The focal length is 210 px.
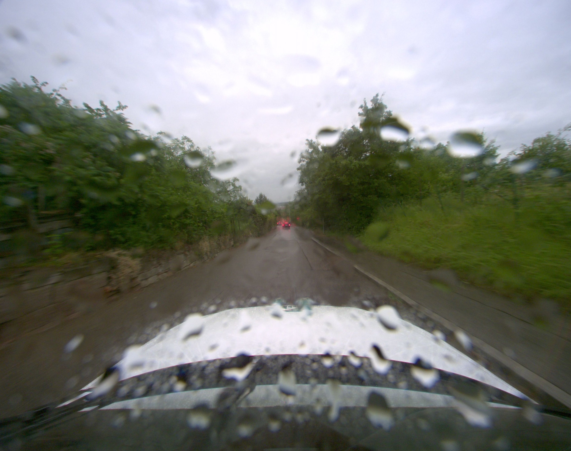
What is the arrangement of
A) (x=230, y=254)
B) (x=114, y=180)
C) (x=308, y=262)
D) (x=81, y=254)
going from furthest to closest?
(x=230, y=254)
(x=308, y=262)
(x=114, y=180)
(x=81, y=254)

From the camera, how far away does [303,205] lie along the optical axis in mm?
45373

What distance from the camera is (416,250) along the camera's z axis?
19.1ft

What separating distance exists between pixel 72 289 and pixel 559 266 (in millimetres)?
7410

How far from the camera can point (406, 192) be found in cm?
1199

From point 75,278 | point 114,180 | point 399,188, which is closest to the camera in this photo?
point 75,278

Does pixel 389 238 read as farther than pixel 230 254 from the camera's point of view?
No

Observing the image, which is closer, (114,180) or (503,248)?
(503,248)

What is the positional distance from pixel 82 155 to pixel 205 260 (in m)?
4.88

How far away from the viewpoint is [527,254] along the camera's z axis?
3.57 meters

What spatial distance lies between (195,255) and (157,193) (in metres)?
2.92

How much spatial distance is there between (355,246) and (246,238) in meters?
9.32

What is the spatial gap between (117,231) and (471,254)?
7.19 m

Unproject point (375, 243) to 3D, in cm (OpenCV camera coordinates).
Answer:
(339, 74, 838)

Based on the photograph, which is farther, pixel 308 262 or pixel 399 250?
pixel 308 262

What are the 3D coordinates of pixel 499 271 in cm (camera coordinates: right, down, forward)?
(377, 84, 384)

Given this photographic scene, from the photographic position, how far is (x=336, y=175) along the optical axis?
37.5ft

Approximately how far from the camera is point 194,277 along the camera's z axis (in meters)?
5.81

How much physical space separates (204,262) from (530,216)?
8.62m

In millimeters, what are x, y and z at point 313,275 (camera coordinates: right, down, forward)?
(678, 1413, 5991)

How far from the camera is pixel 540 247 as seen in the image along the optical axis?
3.61 meters

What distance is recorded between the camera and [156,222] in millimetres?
5590

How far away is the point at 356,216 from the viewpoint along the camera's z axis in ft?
40.8
